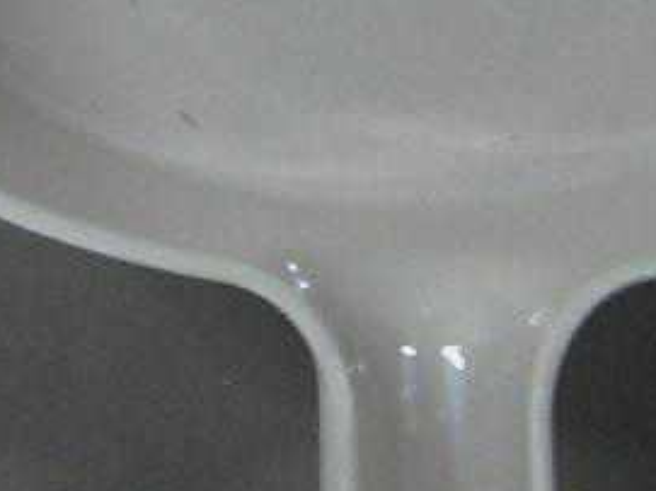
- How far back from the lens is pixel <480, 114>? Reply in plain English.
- Measured from the camera, pixel <480, 114> is 19.9cm away.
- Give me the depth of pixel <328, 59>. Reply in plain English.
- Seen from the camera, pixel <328, 59> lies at a depth of 20.0cm.
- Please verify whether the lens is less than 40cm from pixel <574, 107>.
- yes
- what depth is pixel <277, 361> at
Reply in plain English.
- The distance between the lens and pixel <277, 361> is 23.6cm.
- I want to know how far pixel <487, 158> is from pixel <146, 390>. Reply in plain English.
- The distance from pixel <487, 158> to pixel <146, 390> is 8.8cm.
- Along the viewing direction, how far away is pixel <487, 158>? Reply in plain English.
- The depth at pixel <487, 158> is 19.6cm.
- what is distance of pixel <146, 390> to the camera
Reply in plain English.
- Seen from the camera, pixel <146, 390> lies at a depth of 23.5cm.
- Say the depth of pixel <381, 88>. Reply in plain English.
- Looking through the camera, pixel <381, 88> is about 20.0cm away.
